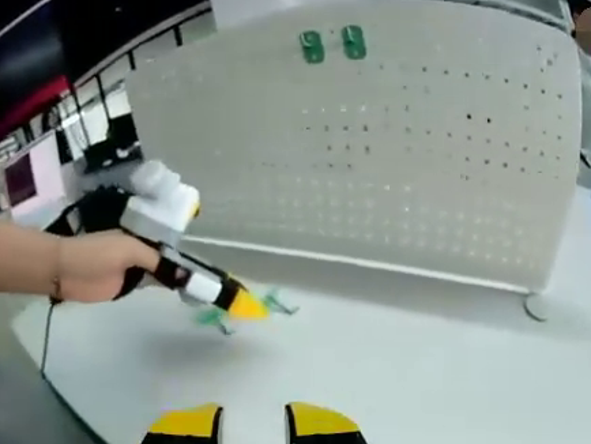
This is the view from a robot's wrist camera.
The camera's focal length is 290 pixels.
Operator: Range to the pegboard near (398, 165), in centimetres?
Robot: About 34.8 centimetres from the camera.
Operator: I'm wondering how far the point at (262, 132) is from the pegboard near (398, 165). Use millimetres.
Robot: I get 191 millimetres.
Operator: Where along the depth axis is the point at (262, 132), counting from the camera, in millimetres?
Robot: Approximately 401 millimetres.
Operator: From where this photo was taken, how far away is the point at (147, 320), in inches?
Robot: Approximately 14.2 inches.
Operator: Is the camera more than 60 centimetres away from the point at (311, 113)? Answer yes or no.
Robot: no
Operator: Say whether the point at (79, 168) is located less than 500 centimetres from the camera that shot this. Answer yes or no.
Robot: yes
